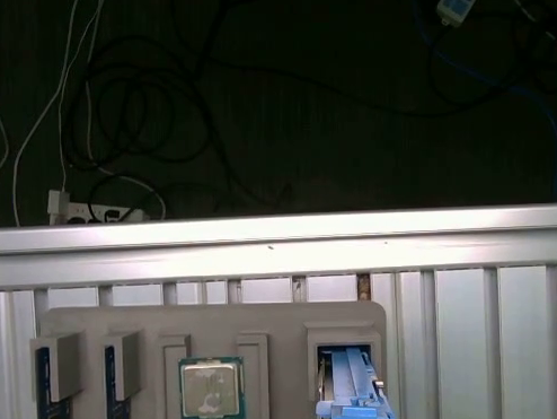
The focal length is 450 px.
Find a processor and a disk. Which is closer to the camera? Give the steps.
Processor: at (212, 389), depth ≈ 25.5 cm
Disk: at (352, 381), depth ≈ 18.6 cm
Compare the depths: 18.6 < 25.5
Answer: disk
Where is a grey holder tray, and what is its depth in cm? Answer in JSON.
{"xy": [273, 323], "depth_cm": 26.8}
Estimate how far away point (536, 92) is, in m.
1.110
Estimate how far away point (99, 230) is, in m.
0.272
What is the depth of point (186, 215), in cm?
109.5
